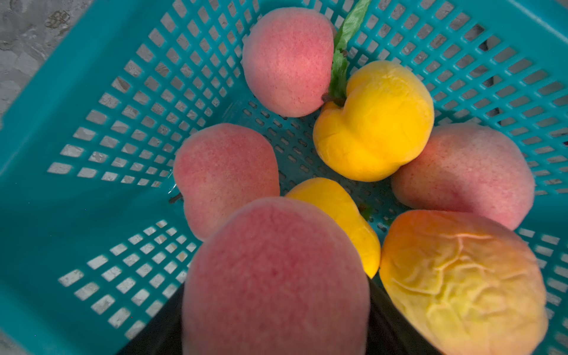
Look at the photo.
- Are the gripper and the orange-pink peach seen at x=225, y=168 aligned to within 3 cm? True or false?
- False
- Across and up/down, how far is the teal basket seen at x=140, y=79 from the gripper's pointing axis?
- 3.2 in to the left; 3.1 in up.
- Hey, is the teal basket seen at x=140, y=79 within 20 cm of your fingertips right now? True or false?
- True
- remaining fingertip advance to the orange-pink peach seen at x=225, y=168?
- 1.7 in.
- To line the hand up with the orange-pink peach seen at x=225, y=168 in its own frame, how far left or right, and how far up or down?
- 1.3 in to the left; 1.4 in up.
